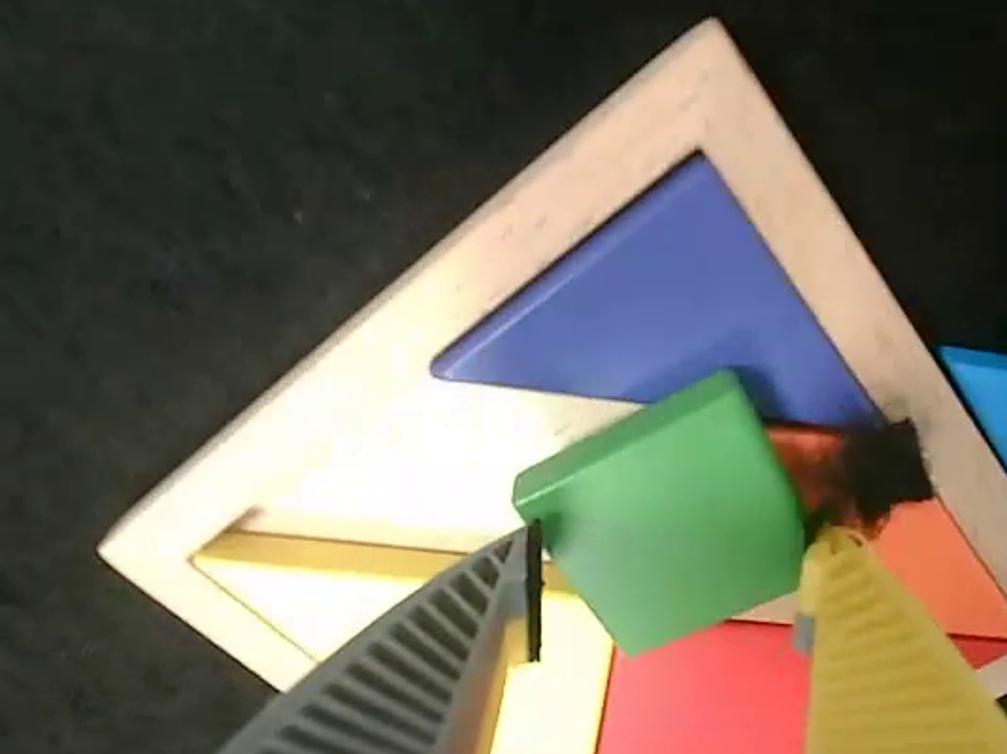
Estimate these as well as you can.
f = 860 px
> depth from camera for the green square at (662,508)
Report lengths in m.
roughly 0.119 m
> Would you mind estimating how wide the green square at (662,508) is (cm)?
roughly 3.4 cm
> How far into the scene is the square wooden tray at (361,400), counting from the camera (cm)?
roughly 12.1 cm
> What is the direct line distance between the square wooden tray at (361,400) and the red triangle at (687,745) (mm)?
roughly 86 mm
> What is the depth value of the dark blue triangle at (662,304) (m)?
roughly 0.114 m
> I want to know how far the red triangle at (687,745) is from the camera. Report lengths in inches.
roughly 6.1 in
